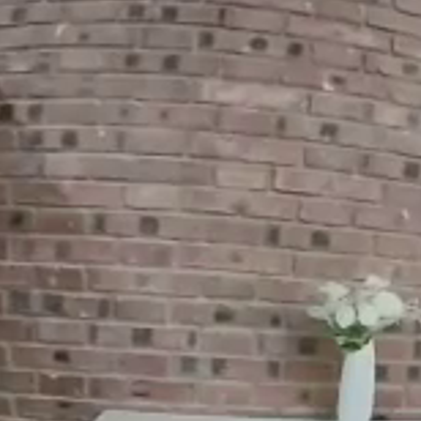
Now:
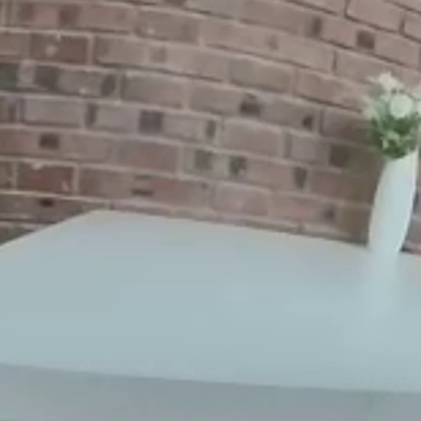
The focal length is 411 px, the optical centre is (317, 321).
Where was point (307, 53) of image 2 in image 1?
[268, 260]
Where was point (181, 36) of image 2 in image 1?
[158, 262]
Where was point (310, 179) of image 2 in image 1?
[282, 369]
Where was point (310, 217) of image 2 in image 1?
[286, 401]
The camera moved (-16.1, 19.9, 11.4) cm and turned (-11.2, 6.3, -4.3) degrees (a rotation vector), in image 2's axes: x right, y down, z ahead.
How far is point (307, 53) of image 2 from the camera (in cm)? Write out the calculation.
Same point in image 1: (268, 260)
Lens distortion: too large to triangulate
Depth by eye ≈ 69.3 cm
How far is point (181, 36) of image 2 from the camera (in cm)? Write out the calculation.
Same point in image 1: (158, 262)
Lens distortion: too large to triangulate
Depth by eye ≈ 62.7 cm
